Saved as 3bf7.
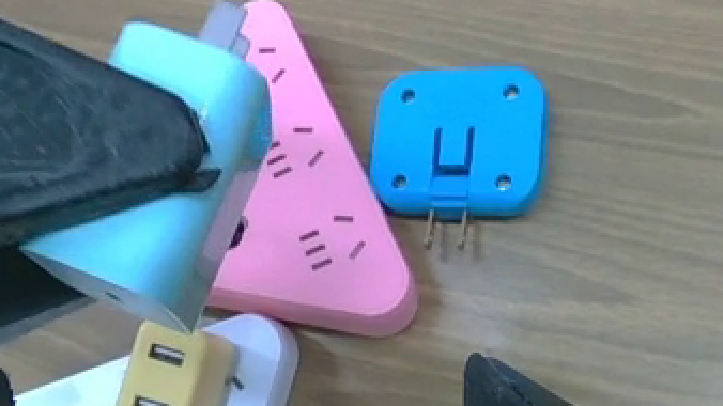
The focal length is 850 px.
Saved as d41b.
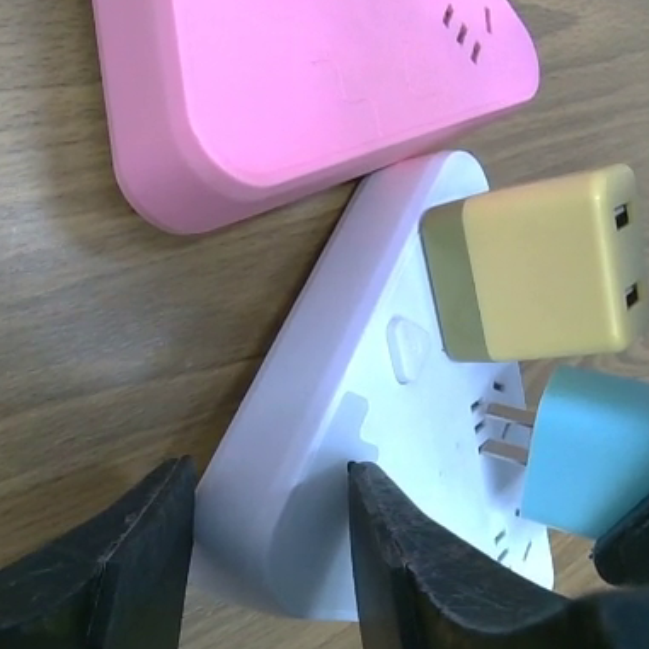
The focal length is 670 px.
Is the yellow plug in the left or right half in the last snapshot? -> right
